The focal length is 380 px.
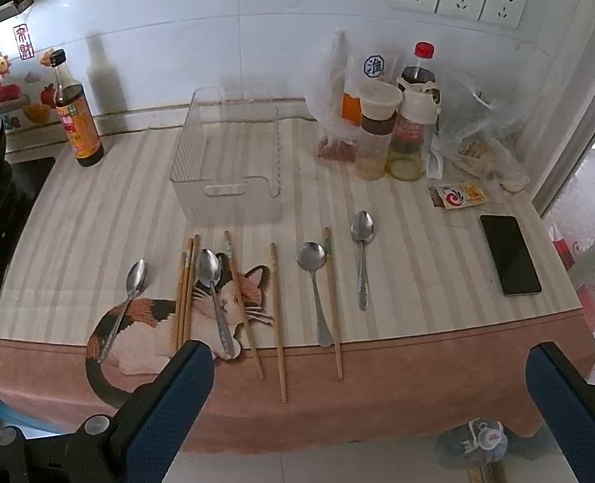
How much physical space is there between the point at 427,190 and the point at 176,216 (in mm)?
426

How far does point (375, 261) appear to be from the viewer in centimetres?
53.9

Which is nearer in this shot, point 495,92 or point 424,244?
point 424,244

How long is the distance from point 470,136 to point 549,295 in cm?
31.9

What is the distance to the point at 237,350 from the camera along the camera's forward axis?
461mm

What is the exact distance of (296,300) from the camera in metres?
0.504

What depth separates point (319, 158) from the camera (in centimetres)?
67.0

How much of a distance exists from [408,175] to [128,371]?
21.44 inches

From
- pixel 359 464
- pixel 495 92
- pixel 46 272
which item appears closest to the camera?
pixel 46 272

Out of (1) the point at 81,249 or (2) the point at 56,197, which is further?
(2) the point at 56,197

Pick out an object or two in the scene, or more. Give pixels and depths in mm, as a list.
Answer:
- small packet [458,195]: 610 mm
- phone [510,254]: 536 mm

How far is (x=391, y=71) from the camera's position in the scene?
62.6 cm

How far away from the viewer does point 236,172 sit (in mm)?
649

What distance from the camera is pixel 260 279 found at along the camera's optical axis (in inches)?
20.60

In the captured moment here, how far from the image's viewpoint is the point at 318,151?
67.7cm

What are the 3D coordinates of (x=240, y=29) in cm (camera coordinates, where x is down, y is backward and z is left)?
(-36.8, -58.9, 11.5)

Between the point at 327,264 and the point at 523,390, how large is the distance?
33.9 cm

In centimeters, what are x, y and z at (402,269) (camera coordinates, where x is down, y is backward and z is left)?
(4.1, -53.0, -15.0)
